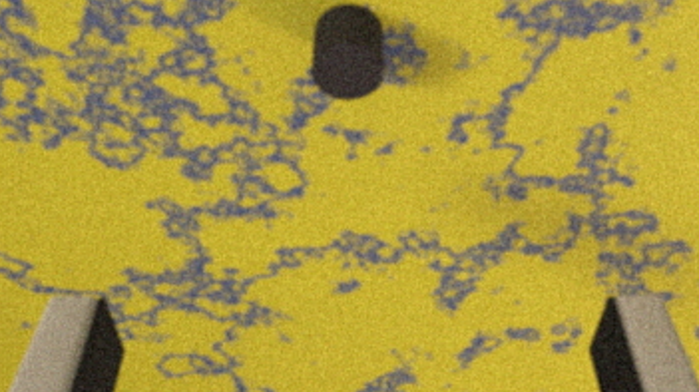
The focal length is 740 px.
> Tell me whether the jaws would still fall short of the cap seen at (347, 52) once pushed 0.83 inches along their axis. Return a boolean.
True
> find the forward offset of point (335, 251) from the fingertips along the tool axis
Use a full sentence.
The forward offset of point (335, 251) from the gripper's fingertips along the tool axis is 2.5 inches.
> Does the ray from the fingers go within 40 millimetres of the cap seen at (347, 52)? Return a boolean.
True
